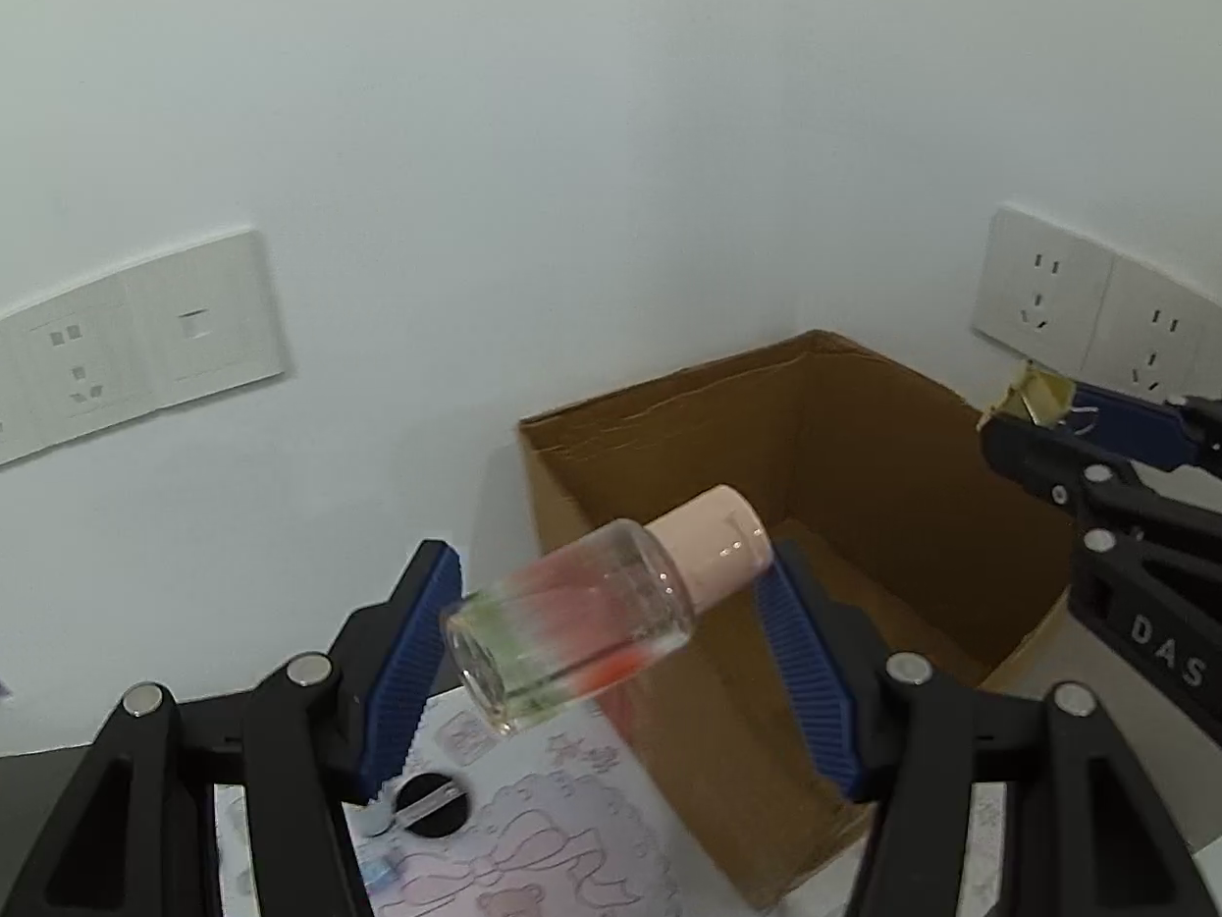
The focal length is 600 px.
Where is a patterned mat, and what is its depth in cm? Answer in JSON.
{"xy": [557, 903], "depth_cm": 28.8}
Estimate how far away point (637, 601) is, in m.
0.097
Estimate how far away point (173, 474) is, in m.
0.302
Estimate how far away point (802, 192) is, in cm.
44.7
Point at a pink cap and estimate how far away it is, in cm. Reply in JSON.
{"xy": [718, 545], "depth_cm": 10.4}
